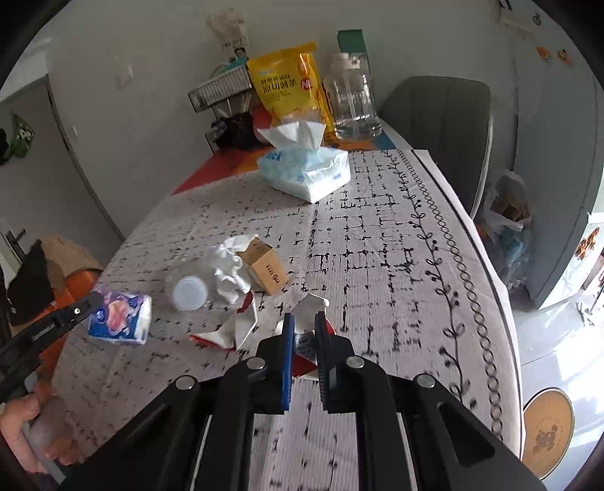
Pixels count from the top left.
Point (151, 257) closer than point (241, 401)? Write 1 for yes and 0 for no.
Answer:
0
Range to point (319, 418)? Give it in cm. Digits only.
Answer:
13.5
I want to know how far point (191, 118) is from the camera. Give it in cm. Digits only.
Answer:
82.0
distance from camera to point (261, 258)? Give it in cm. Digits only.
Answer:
20.1
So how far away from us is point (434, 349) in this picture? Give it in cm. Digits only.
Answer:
14.7
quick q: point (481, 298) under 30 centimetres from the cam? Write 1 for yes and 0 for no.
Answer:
1
